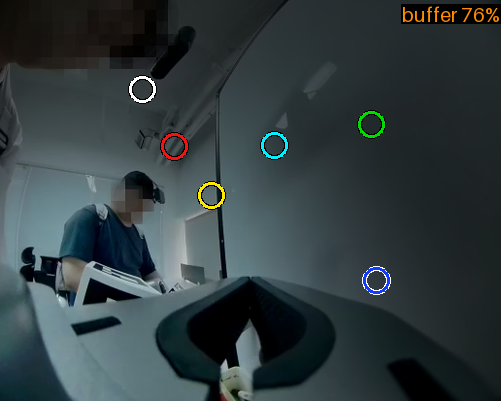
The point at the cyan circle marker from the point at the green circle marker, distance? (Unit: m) I get 0.11 meters.
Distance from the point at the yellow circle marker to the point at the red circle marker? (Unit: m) They're about 1.14 meters apart.
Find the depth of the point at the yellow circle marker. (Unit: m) I'd estimate 1.87 meters.
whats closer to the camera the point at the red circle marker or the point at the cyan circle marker The point at the cyan circle marker, I think.
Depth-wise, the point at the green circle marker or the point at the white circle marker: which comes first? The closer one is the point at the green circle marker.
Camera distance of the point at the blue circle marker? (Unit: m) Roughly 0.08 meters.
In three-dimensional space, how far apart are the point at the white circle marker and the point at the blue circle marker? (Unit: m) I'd say 3.07 meters.
